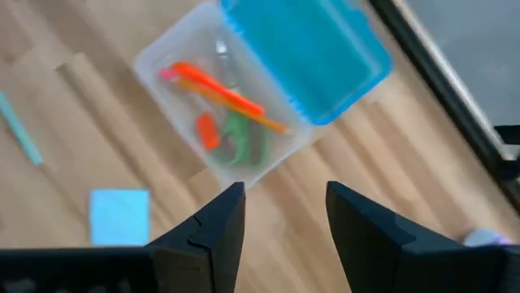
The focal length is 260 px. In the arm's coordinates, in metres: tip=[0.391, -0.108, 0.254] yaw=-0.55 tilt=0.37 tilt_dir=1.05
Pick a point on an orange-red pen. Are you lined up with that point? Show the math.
Orange-red pen: at (219, 89)
Going straight down, the gripper lands at: (273, 163)
Gap right in the image ~ -0.072 m
Gap up in the image ~ 0.098 m
Image right, in the arm's axes = (cos(yaw), sin(yaw)) = (cos(-0.55), sin(-0.55)) = (0.853, -0.523)
Image up, in the arm's axes = (-sin(yaw), cos(yaw)) = (0.523, 0.853)
Move = gap right * image right + gap up * image up = -0.072 * (0.853, -0.523) + 0.098 * (0.523, 0.853) = (-0.010, 0.121) m
Goal = tip + move = (0.391, -0.108) + (-0.010, 0.121) = (0.381, 0.013) m
Distance to move = sqrt((-0.010)**2 + 0.121**2) = 0.121 m
Lined up (within 0.02 m)? 0.121 >= 0.02, so no
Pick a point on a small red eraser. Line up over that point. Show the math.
Small red eraser: at (206, 129)
Going straight down, the gripper lands at: (273, 163)
Gap right in the image ~ -0.091 m
Gap up in the image ~ 0.045 m
Image right, in the arm's axes = (cos(yaw), sin(yaw)) = (cos(-0.55), sin(-0.55)) = (0.853, -0.523)
Image up, in the arm's axes = (-sin(yaw), cos(yaw)) = (0.523, 0.853)
Move = gap right * image right + gap up * image up = -0.091 * (0.853, -0.523) + 0.045 * (0.523, 0.853) = (-0.054, 0.086) m
Goal = tip + move = (0.391, -0.108) + (-0.054, 0.086) = (0.337, -0.022) m
Distance to move = sqrt((-0.054)**2 + 0.086**2) = 0.102 m
Lined up before the move (within 0.02 m)? 0.102 >= 0.02, so no
